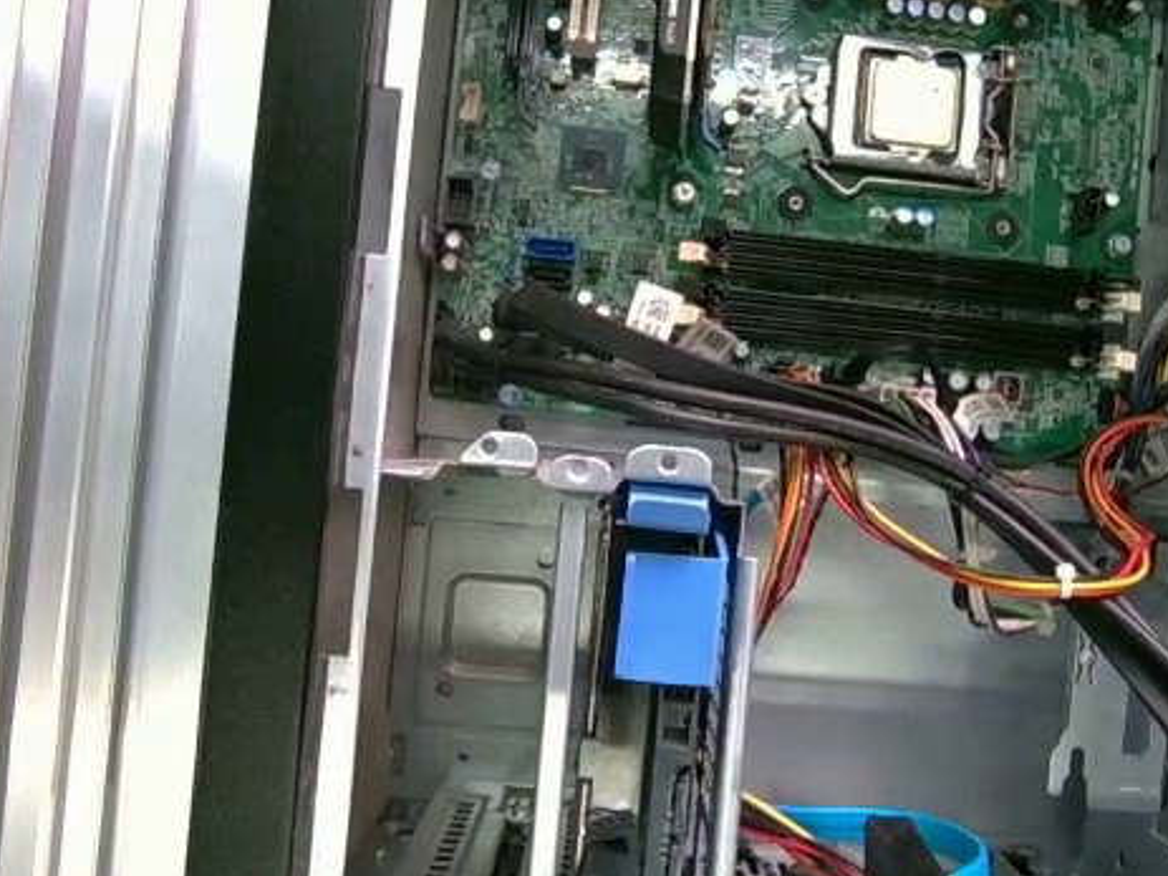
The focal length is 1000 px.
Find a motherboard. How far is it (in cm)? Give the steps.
Location: (800, 99)
Opposite edges: (455, 78), (1147, 152)
Size in the image = √((1147 - 455)² + (152 - 78)²) = 696 px
True size ≈ 24.6 cm
Depth = focal length × true size / size in the image = 1000 × 24.6 / 696 = 35.3 cm
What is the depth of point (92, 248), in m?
0.345
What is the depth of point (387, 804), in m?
0.344
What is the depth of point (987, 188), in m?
0.349
